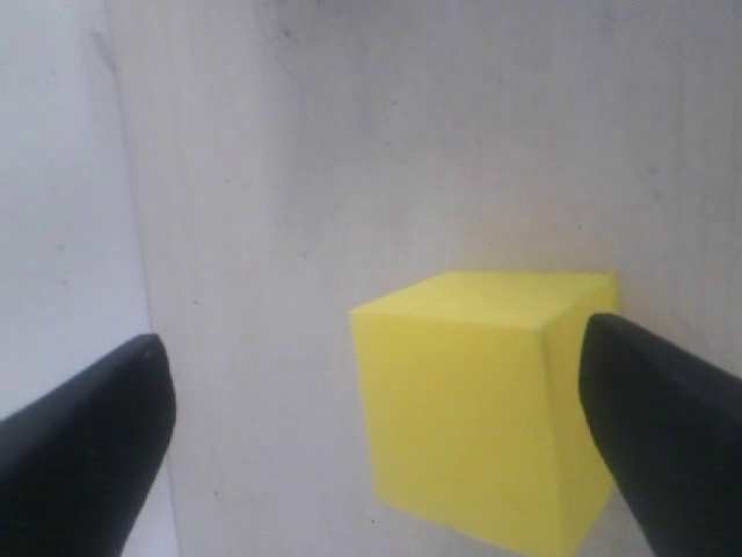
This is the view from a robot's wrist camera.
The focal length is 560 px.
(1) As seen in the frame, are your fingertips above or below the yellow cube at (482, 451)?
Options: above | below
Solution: above
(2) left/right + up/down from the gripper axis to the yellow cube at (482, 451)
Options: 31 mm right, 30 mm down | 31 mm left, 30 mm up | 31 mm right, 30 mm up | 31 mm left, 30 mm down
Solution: 31 mm right, 30 mm down
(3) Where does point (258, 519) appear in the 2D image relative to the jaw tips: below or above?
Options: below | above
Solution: below
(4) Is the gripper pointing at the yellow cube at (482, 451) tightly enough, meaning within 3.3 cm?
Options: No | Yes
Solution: No
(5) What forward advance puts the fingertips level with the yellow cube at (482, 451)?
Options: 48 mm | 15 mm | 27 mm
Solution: 15 mm
